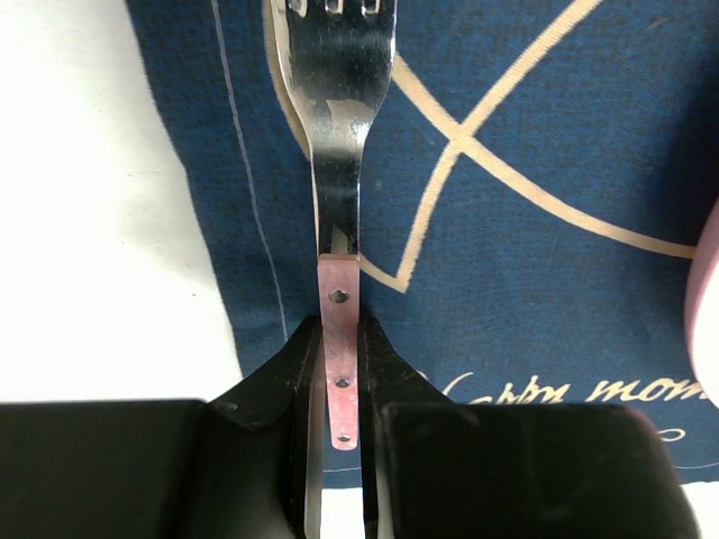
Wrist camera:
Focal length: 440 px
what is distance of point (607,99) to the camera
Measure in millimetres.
About 104 mm.
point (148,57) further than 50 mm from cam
Yep.
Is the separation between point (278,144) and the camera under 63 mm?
Nope.
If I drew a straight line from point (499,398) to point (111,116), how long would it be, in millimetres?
About 166 mm.
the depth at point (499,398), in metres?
About 0.182 m.
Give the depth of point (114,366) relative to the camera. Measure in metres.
About 0.171 m.
